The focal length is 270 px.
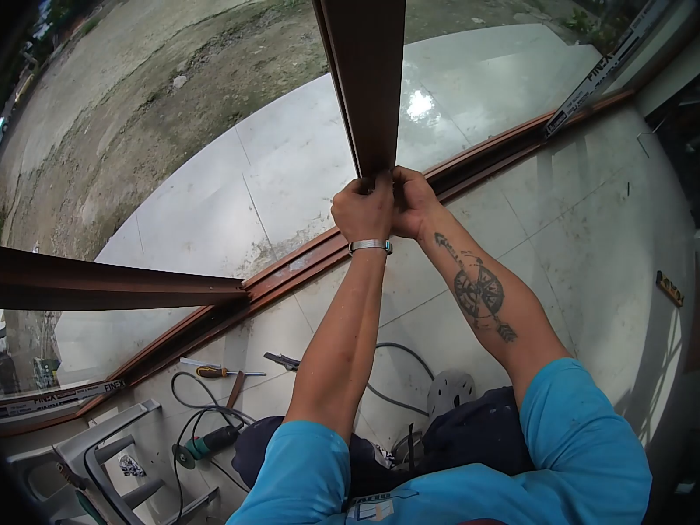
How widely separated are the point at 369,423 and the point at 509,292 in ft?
1.700

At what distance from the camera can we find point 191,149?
1.074 metres

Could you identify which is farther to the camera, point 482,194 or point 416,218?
point 482,194

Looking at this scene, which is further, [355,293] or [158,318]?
[158,318]

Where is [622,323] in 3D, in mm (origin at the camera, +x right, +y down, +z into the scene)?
(889, 211, 525)

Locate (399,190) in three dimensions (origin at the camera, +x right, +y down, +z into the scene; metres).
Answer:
(0.072, -0.106, 0.386)

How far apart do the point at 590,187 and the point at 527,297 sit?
677 mm

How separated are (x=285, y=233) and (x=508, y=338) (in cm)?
55.2

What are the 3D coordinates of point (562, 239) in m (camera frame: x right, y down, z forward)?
(0.587, -0.062, 0.576)

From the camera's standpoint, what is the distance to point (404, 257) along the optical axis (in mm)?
624

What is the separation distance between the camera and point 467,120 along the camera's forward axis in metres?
0.634

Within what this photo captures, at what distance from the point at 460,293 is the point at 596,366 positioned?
0.743 m

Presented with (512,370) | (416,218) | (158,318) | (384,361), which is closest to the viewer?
(512,370)

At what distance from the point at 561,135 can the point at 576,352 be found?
67.4cm

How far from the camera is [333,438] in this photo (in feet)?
0.748

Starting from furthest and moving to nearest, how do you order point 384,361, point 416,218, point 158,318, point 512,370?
point 158,318 → point 384,361 → point 416,218 → point 512,370

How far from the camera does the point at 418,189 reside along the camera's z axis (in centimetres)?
35.3

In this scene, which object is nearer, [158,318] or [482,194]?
[482,194]

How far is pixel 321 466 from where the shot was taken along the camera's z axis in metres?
0.195

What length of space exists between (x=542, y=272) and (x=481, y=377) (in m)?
0.317

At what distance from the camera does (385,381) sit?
60.2 cm

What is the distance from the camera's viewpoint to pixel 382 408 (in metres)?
0.606

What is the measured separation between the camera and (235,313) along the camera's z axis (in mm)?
645
